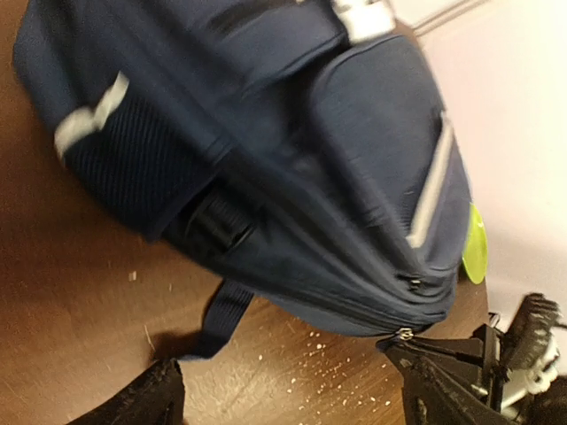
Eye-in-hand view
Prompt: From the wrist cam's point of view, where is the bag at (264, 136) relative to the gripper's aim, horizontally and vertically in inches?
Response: 0.5 left, 2.7 up

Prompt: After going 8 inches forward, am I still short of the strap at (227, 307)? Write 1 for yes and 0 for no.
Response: 0

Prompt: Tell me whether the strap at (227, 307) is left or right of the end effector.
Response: left

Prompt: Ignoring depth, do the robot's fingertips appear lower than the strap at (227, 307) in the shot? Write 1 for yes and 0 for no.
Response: 1

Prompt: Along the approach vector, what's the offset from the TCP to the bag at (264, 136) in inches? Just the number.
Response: 2.9

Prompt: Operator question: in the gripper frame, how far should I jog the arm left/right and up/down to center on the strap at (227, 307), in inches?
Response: 1.9 left, 2.3 down

